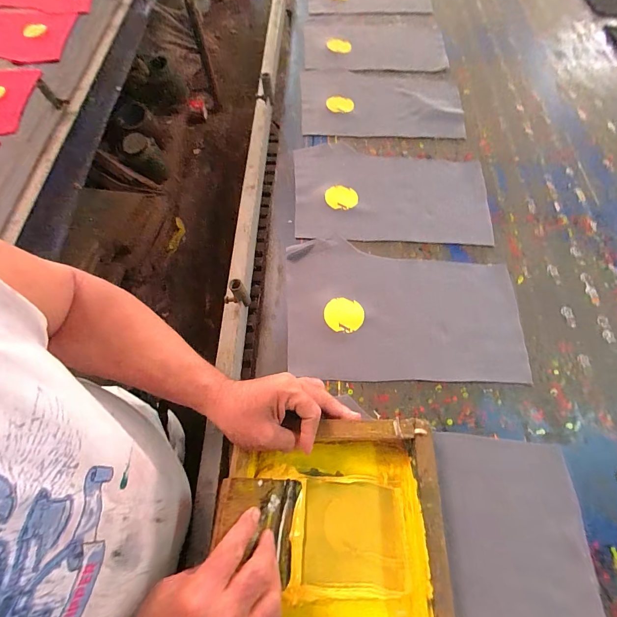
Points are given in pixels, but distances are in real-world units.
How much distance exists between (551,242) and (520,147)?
233mm

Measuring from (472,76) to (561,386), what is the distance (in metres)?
0.72

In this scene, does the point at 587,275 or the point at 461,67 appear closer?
the point at 587,275

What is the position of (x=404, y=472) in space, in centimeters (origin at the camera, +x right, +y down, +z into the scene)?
(12.2, 20.7, 41.7)

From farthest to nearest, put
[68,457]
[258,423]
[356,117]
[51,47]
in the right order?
[51,47], [356,117], [258,423], [68,457]

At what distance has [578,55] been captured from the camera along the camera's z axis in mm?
761

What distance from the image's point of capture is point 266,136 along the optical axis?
2.259ft

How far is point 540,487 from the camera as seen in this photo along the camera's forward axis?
1.362 ft

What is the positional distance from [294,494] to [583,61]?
113.1 cm

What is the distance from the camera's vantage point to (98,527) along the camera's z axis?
0.28 meters

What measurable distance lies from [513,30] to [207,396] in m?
1.18

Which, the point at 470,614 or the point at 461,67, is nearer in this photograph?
the point at 470,614

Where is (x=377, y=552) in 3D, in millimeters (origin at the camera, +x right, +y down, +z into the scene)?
(80, 283, 388)

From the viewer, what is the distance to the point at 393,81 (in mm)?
744

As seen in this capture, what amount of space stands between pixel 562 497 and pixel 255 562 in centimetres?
37.9

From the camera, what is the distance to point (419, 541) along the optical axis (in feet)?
1.26

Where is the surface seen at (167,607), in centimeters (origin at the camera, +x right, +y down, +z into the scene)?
(-11.4, 24.1, 27.2)

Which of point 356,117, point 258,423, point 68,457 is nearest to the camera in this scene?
point 68,457

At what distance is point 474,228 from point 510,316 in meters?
0.17

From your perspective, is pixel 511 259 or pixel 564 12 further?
pixel 564 12

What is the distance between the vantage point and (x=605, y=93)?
2.349 ft

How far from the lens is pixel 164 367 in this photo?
375 mm

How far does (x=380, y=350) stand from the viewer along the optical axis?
479 millimetres
